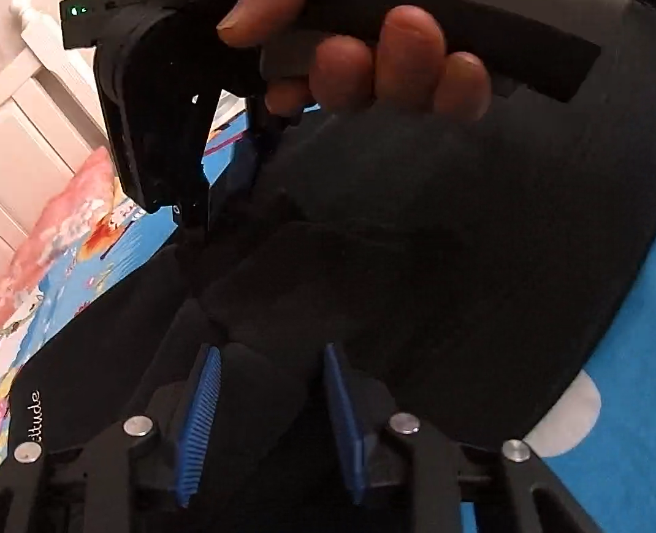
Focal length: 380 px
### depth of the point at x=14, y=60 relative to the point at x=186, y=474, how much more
49.9 cm

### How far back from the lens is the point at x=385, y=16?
9.3 cm

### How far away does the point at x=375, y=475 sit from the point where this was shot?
7.1 cm

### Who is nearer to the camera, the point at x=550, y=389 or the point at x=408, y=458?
the point at x=408, y=458

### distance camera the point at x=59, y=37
58.3 cm

